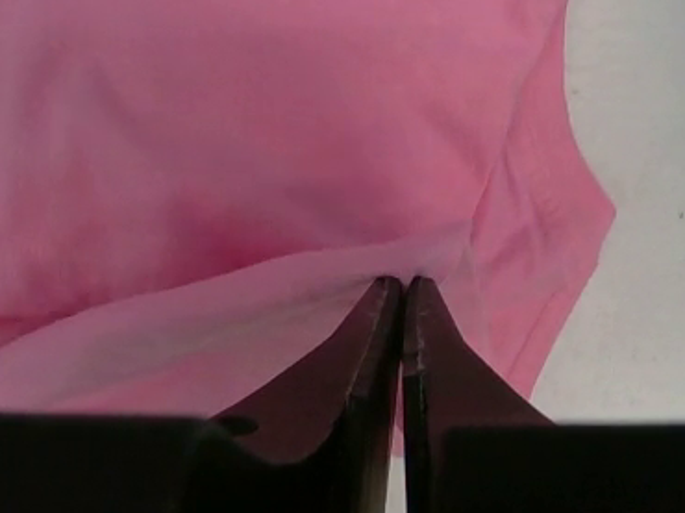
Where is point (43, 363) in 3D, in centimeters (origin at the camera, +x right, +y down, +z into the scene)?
(-8.7, 3.1, 22.8)

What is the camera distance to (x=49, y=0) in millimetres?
237

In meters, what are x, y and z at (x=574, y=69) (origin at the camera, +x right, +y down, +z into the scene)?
(0.087, -0.070, 0.259)

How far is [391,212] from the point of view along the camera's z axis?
0.25m

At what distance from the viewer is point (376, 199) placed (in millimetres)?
253

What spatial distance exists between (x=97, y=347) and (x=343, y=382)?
0.488 ft

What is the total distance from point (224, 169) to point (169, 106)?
27mm

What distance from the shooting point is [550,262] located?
0.907 ft

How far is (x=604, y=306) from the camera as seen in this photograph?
0.28 m

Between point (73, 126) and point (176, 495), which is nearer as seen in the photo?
point (176, 495)

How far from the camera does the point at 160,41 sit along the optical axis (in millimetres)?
243

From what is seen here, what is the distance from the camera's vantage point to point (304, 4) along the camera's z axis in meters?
0.24

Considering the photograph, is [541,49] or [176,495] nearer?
[176,495]

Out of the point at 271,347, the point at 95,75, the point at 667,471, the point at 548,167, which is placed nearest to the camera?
the point at 667,471

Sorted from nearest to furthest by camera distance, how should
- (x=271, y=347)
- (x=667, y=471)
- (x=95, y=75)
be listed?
1. (x=667, y=471)
2. (x=271, y=347)
3. (x=95, y=75)

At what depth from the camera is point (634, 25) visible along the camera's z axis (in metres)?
0.26

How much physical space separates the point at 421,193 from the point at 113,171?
104mm

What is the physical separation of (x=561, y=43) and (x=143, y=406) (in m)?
0.19

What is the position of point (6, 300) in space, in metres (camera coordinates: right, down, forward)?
(-0.111, 0.014, 0.257)

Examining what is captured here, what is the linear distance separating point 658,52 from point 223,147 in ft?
0.54

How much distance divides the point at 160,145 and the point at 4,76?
0.05m

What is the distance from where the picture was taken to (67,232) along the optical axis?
255 mm

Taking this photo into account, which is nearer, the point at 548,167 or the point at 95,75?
the point at 95,75
